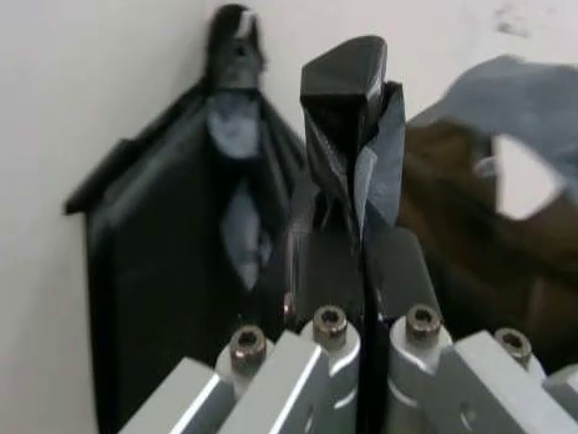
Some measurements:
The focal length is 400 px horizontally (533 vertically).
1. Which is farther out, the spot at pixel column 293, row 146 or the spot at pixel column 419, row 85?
the spot at pixel column 419, row 85
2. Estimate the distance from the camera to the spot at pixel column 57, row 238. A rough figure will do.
42cm
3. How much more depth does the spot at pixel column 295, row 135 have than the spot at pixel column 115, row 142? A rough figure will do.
7cm
